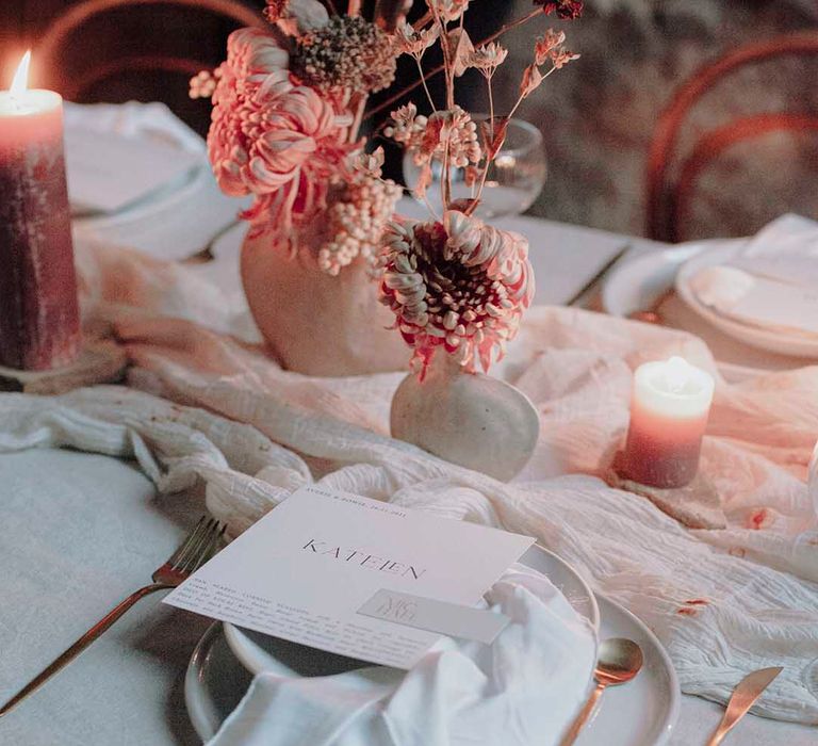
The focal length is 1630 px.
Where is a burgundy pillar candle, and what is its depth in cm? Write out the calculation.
Location: (667, 423)
Edges: (654, 486), (680, 357)
Span in the image = √((680 − 654)² + (486 − 357)²) = 132 px
Actual span ≈ 9.1 cm
Distance from the camera = focal length × actual span / span in the image = 1630 × 9.1 / 132 = 112.4 cm
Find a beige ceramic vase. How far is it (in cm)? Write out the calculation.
Location: (320, 314)
Edges: (241, 261), (405, 368)
Span in the image = √((405 − 241)² + (368 − 261)²) = 196 px
Actual span ≈ 14.9 cm
Distance from the camera = focal length × actual span / span in the image = 1630 × 14.9 / 196 = 123.9 cm
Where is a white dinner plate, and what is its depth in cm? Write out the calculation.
Location: (606, 727)
Edges: (189, 671), (670, 671)
Span in the image = 670 − 189 = 481 px
Actual span ≈ 26.8 cm
Distance from the camera = focal length × actual span / span in the image = 1630 × 26.8 / 481 = 90.8 cm
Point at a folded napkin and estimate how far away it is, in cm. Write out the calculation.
Location: (440, 687)
Edges: (210, 742), (593, 652)
Span in the image = √((593 − 210)² + (742 − 652)²) = 393 px
Actual span ≈ 20.7 cm
Distance from the camera = focal length × actual span / span in the image = 1630 × 20.7 / 393 = 85.9 cm
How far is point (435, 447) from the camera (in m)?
1.123
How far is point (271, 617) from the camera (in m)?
0.913
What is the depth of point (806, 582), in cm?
103.3
